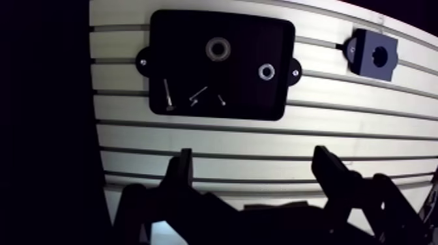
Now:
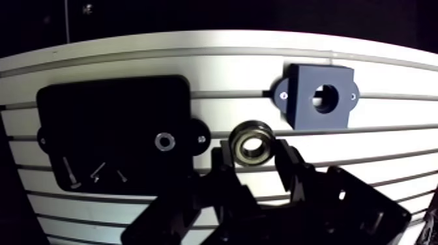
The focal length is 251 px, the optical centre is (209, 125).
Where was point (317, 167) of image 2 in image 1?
[368, 113]
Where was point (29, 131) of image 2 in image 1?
[124, 53]
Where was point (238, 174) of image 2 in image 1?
[313, 108]
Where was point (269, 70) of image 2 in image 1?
[342, 30]
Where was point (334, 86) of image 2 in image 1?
[385, 49]
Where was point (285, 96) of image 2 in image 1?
[354, 50]
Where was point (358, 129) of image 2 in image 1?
[392, 87]
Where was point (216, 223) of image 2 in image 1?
[287, 153]
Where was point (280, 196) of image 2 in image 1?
[337, 133]
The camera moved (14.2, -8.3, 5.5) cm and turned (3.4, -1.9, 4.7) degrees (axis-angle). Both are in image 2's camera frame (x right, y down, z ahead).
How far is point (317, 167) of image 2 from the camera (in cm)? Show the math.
In image 1: (368, 113)
Lens distortion: too large to triangulate
Estimated depth ≈ 32.4 cm
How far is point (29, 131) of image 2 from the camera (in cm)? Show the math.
In image 1: (124, 53)
Lens distortion: too large to triangulate
Estimated depth ≈ 29.7 cm
